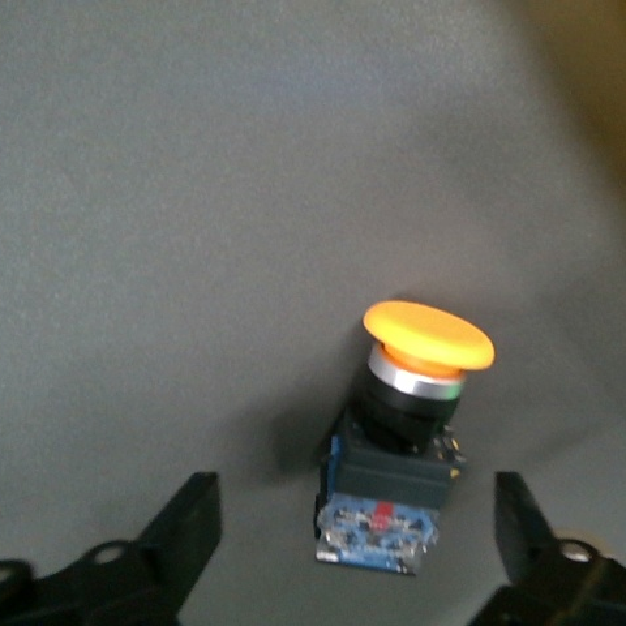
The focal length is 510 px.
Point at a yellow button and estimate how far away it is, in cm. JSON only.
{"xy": [431, 342], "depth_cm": 14.1}
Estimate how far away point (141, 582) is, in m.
0.094
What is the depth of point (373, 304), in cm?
16.5
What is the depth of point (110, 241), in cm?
15.0
